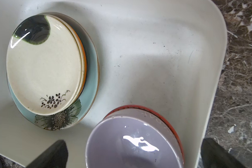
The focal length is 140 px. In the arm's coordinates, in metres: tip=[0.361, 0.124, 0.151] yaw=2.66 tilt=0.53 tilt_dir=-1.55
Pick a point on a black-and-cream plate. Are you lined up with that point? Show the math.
Black-and-cream plate: pixel (44, 69)
Going straight down, the gripper lands at: (146, 119)
Error right in the image ≈ -0.188 m
Error up in the image ≈ 0.047 m
Image right, in the arm's axes = (cos(yaw), sin(yaw)) = (cos(2.66), sin(2.66)) = (-0.886, 0.463)
Image up, in the arm's axes = (-sin(yaw), cos(yaw)) = (-0.463, -0.886)
Move = error right * image right + error up * image up = -0.188 * (-0.886, 0.463) + 0.047 * (-0.463, -0.886) = (0.145, -0.129) m
New position = tip + move = (0.361, 0.124) + (0.145, -0.129) = (0.506, -0.005) m
Distance to move = sqrt(0.145^2 + (-0.129)^2) = 0.194 m
Lined up (within 0.02 m)? 0.194 >= 0.02, so no
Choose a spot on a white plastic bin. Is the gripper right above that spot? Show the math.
White plastic bin: pixel (151, 30)
Going straight down, the gripper lands at: (146, 119)
Error right in the image ≈ -0.006 m (as if seen from straight overhead; perspective puts the point's pixel right of the landing spot)
Error up in the image ≈ 0.105 m
Image right, in the arm's axes = (cos(yaw), sin(yaw)) = (cos(2.66), sin(2.66)) = (-0.886, 0.463)
Image up, in the arm's axes = (-sin(yaw), cos(yaw)) = (-0.463, -0.886)
Move = error right * image right + error up * image up = -0.006 * (-0.886, 0.463) + 0.105 * (-0.463, -0.886) = (-0.043, -0.096) m
New position = tip + move = (0.361, 0.124) + (-0.043, -0.096) = (0.318, 0.028) m
Distance to move = sqrt((-0.043)^2 + (-0.096)^2) = 0.105 m
Lined up (within 0.02 m)? 0.105 >= 0.02, so no
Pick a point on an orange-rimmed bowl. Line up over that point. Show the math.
Orange-rimmed bowl: pixel (134, 159)
Going straight down, the gripper lands at: (146, 119)
Error right in the image ≈ -0.021 m
Error up in the image ≈ -0.061 m
Image right, in the arm's axes = (cos(yaw), sin(yaw)) = (cos(2.66), sin(2.66)) = (-0.886, 0.463)
Image up, in the arm's axes = (-sin(yaw), cos(yaw)) = (-0.463, -0.886)
Move = error right * image right + error up * image up = -0.021 * (-0.886, 0.463) + (-0.061) * (-0.463, -0.886) = (0.047, 0.044) m
New position = tip + move = (0.361, 0.124) + (0.047, 0.044) = (0.408, 0.168) m
Distance to move = sqrt(0.047^2 + 0.044^2) = 0.064 m
Lined up before moving (within 0.02 m)? 0.064 >= 0.02, so no
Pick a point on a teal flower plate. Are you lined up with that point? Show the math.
Teal flower plate: pixel (91, 77)
Going straight down, the gripper lands at: (146, 119)
Error right in the image ≈ -0.103 m
Error up in the image ≈ 0.034 m
Image right, in the arm's axes = (cos(yaw), sin(yaw)) = (cos(2.66), sin(2.66)) = (-0.886, 0.463)
Image up, in the arm's axes = (-sin(yaw), cos(yaw)) = (-0.463, -0.886)
Move = error right * image right + error up * image up = -0.103 * (-0.886, 0.463) + 0.034 * (-0.463, -0.886) = (0.076, -0.078) m
New position = tip + move = (0.361, 0.124) + (0.076, -0.078) = (0.437, 0.046) m
Distance to move = sqrt(0.076^2 + (-0.078)^2) = 0.109 m
Lined up (within 0.02 m)? 0.109 >= 0.02, so no
